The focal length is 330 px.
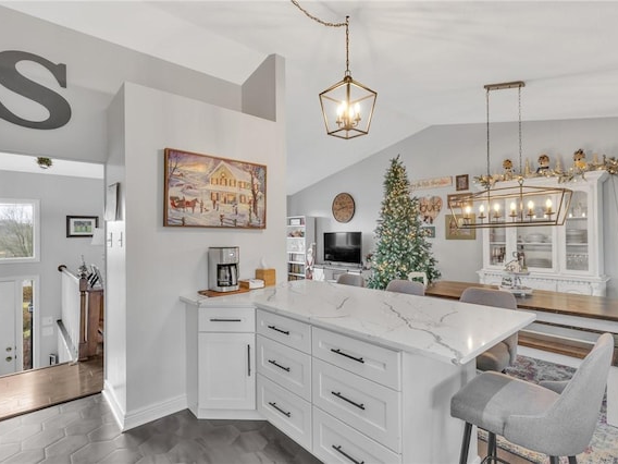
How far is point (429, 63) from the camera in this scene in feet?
10.1

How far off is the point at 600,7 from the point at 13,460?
448cm

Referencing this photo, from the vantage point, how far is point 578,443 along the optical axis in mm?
1229

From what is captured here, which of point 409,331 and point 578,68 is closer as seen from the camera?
point 409,331

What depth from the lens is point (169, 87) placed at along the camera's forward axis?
3151 mm

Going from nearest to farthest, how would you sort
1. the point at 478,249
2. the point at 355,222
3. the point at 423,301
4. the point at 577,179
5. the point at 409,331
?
the point at 409,331 → the point at 423,301 → the point at 577,179 → the point at 478,249 → the point at 355,222

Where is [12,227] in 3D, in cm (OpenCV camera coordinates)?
(-437, -7, 504)

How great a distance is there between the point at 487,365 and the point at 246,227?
2.18 meters

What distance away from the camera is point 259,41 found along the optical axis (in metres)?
3.15

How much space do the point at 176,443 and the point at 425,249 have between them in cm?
403

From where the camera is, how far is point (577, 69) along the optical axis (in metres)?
2.77

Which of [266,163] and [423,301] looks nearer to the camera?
[423,301]

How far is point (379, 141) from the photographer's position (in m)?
6.28

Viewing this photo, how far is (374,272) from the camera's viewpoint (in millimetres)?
5263

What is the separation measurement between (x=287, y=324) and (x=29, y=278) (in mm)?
5079

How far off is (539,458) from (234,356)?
6.69ft

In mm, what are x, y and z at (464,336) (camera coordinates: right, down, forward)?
(712, 476, 1499)

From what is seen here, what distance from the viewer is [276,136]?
3277 millimetres

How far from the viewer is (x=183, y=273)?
271 centimetres

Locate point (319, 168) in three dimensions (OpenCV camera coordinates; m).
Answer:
(0.23, -1.37, 7.15)

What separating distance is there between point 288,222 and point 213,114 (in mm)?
5528

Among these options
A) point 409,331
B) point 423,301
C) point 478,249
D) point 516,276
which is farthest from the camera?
point 478,249

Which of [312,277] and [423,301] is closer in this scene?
[423,301]
